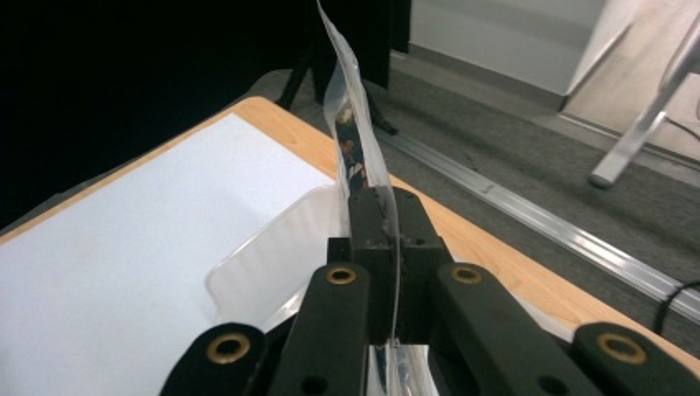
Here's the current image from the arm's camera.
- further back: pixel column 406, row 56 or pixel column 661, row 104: pixel column 406, row 56
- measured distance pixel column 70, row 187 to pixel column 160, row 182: 102.3 centimeters
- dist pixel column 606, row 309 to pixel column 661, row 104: 130.8 centimeters
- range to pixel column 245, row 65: 144.2 centimeters
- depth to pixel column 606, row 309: 32.0 centimeters
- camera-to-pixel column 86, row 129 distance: 113.9 centimeters
